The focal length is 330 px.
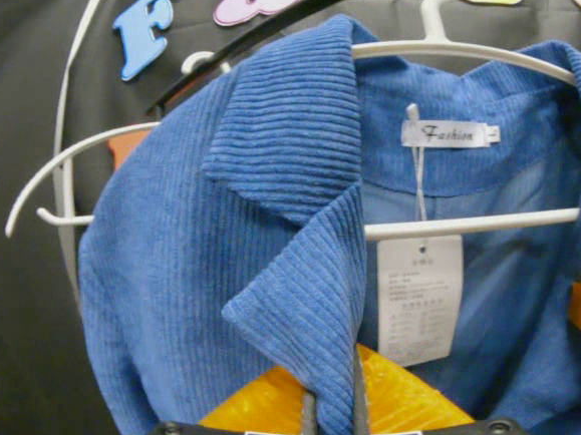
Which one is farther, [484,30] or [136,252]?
[484,30]

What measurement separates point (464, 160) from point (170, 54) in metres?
0.718

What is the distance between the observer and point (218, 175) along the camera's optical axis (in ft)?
0.372

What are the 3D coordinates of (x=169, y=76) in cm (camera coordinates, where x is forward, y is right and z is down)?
(61.9, -28.3, -35.0)

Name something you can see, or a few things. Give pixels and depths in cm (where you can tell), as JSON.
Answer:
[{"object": "paper tag", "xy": [418, 299], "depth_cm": 13.7}, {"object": "jacket", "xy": [180, 244], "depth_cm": 11.8}, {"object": "white hanger", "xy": [471, 224]}]

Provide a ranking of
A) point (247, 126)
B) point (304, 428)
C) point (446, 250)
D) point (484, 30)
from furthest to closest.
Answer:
1. point (484, 30)
2. point (446, 250)
3. point (247, 126)
4. point (304, 428)

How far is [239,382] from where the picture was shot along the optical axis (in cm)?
11.5

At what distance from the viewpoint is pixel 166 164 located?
126 mm

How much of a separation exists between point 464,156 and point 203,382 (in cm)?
16.2

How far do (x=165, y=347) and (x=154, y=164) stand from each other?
0.286 ft

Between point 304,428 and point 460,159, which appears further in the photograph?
point 460,159

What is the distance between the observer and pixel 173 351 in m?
0.116

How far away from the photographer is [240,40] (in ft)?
0.744

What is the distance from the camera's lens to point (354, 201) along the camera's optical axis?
0.367 feet

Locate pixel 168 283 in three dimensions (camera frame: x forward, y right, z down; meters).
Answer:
(0.118, -0.049, 0.029)

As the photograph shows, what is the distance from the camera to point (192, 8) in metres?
0.588

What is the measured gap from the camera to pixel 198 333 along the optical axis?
0.116 m

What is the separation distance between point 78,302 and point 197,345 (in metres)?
0.762
